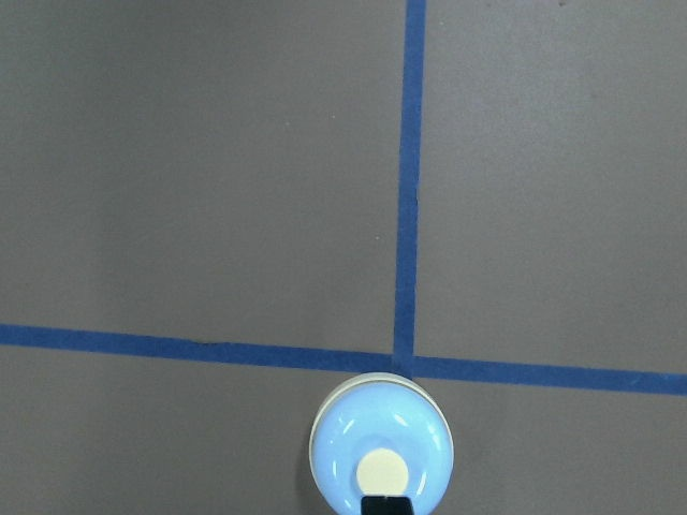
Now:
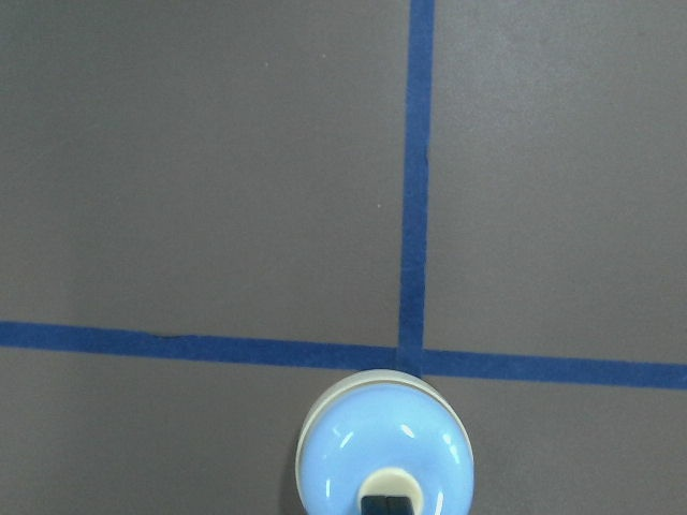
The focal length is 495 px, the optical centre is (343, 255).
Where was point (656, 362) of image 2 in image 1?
[608, 367]
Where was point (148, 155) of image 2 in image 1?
[192, 197]
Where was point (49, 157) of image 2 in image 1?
[114, 199]
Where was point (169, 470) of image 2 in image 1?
[207, 452]
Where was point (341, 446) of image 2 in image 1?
[344, 432]
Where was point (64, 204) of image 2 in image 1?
[125, 237]
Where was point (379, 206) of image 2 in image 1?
[378, 238]
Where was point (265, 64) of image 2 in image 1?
[286, 124]
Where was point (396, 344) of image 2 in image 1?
[391, 352]
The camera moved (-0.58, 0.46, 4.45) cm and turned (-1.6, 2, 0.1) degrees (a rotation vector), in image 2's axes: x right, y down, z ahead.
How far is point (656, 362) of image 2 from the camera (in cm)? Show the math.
Match in image 1: (608, 367)
Lens distortion: small
Without the rotation = (608, 367) rotated by (1.6, -2, -0.1) degrees = (585, 350)
Disparity in x = 585 - 656 = -71 px
Pixels from centre = 585 - 343 = 242 px
Depth = (focal length * move right - pixels from centre * move ahead) / disparity = (495 * (-0.58) - 242 * 4.45) / (-71) = (-287.1 - 1076.9) / (-71) = -1364 / (-71) = 19.2 cm
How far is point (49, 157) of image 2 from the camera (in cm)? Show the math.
Match in image 1: (114, 199)
Lens distortion: small
Without the rotation = (114, 199) rotated by (1.6, -2, -0.1) degrees = (92, 184)
Disparity in x = 92 - 49 = 43 px
Pixels from centre = 92 - 343 = -251 px
Depth = (focal length * move right - pixels from centre * move ahead) / disparity = (495 * (-0.58) - (-251) * 4.45) / 43 = (-287.1 - (-1116.95)) / 43 = 829.85 / 43 = 19.3 cm
